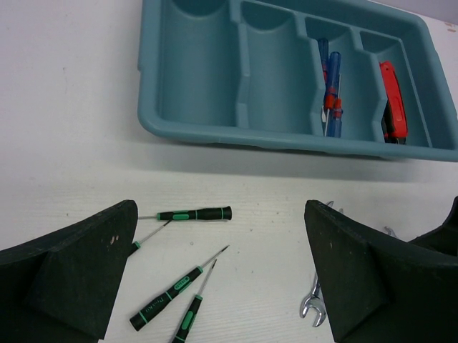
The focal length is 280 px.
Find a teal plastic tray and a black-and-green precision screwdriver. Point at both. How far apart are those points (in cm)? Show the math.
Teal plastic tray: pixel (230, 68), depth ≈ 41.6 cm
Black-and-green precision screwdriver: pixel (159, 303), depth ≈ 32.2 cm
Gap in the image plane ≈ 31.9 cm
Depth gap = 41.6 - 32.2 = 9.4 cm
Distance = √(gap in the image plane² + depth gap²) = √(31.9² + 9.4²) = 33.3 cm
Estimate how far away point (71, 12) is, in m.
0.409
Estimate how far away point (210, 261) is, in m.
0.365
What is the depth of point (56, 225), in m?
0.324
